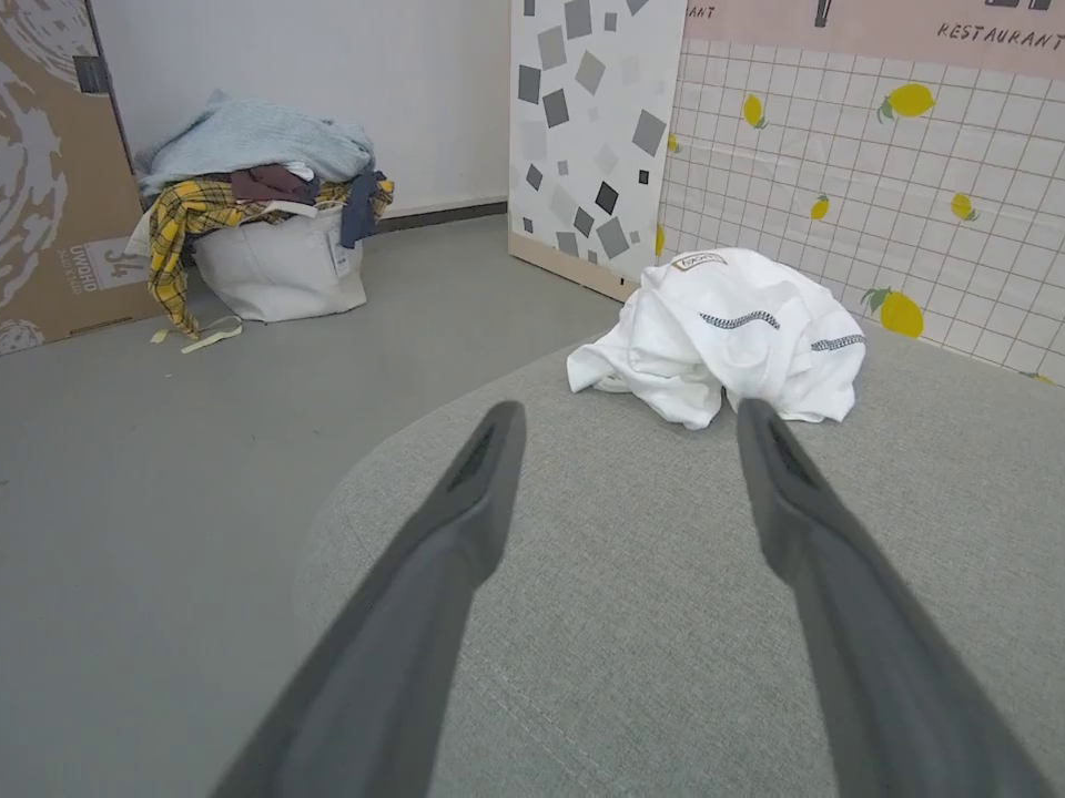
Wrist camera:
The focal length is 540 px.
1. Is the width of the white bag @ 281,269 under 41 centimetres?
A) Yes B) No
A
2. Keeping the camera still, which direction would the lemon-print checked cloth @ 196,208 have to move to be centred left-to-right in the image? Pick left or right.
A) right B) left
A
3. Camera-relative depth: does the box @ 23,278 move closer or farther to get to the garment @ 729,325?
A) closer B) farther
A
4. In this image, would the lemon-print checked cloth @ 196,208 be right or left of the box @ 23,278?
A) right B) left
A
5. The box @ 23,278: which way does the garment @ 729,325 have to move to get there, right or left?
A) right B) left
B
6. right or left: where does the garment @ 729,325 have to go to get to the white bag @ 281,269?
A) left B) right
A
